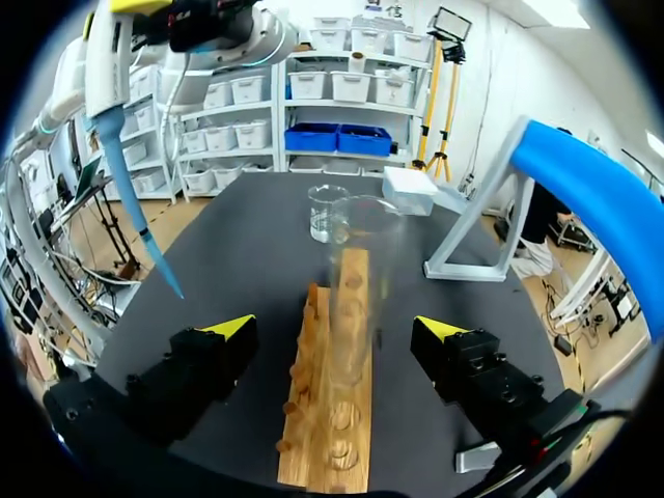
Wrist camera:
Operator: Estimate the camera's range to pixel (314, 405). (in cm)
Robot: approx. 16.2 cm
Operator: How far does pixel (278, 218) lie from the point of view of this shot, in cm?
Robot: approx. 43.4 cm
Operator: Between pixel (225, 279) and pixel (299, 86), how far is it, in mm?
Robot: approx. 1663 mm
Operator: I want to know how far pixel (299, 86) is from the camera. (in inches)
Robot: approx. 54.0 in
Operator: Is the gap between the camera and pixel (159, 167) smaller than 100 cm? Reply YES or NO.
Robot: NO
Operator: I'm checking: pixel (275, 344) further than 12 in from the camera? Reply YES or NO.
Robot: NO
